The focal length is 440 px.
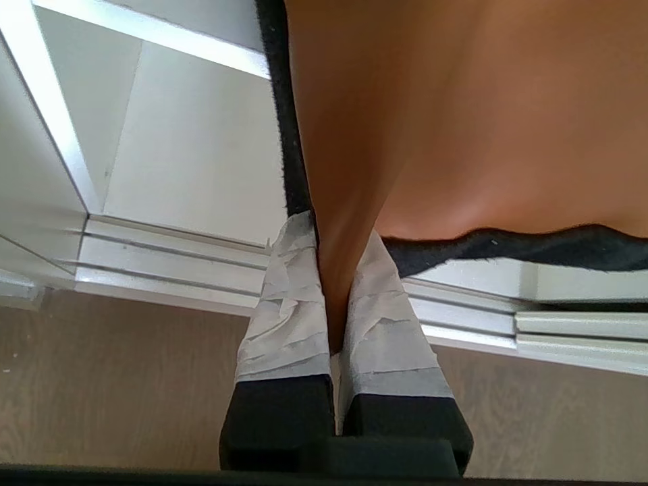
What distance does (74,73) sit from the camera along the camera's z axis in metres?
0.260

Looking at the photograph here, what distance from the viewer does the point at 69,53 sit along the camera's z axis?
241 mm

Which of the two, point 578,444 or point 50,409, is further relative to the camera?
point 578,444

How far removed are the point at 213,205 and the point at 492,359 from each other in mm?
665

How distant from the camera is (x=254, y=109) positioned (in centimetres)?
69.1

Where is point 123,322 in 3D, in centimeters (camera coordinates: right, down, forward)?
(-30.7, 12.2, 64.1)

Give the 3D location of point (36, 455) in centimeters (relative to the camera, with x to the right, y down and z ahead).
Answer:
(-40.8, 30.2, 57.8)

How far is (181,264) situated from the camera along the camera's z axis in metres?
0.615

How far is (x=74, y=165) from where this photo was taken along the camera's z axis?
367 mm

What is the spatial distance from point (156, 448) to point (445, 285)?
1.804ft

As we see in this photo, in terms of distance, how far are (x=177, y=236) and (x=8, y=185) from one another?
366 millimetres

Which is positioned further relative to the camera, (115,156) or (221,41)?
(115,156)

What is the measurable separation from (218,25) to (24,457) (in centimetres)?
66.5

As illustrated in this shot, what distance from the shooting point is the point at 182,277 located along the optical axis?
0.613 metres

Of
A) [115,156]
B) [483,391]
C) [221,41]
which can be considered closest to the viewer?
[221,41]

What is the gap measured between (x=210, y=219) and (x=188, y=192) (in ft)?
0.165

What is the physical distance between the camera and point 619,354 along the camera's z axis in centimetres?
65.0

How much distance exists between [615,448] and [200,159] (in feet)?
3.689

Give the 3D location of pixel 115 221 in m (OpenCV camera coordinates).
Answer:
(-0.288, -0.030, 0.580)

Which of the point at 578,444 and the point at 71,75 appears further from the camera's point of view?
the point at 578,444

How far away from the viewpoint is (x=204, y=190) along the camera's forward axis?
0.639m

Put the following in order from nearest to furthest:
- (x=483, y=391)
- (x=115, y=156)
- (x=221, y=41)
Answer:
(x=221, y=41)
(x=115, y=156)
(x=483, y=391)

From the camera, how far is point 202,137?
647 mm
